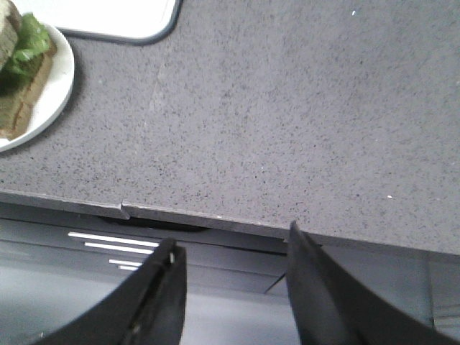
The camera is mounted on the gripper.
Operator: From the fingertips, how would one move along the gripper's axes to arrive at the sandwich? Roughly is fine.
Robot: The sandwich is 21 cm to the left, 5 cm up and 28 cm forward.
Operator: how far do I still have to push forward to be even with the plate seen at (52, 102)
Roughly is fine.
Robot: Looks like 28 cm.
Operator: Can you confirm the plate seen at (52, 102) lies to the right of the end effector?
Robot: No.
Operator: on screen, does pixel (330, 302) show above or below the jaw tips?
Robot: In the picture, pixel (330, 302) is below the jaw tips.
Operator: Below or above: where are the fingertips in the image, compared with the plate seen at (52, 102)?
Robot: In the image, the fingertips are below the plate seen at (52, 102).
